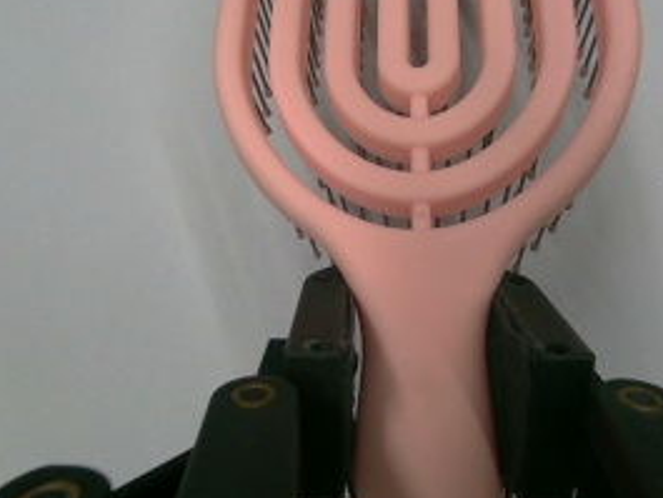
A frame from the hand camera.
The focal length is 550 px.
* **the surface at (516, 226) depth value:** 89 mm.
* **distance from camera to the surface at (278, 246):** 139 mm.
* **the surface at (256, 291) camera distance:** 136 mm.
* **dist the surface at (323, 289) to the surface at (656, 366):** 92 mm.
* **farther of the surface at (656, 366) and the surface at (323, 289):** The surface at (656, 366).
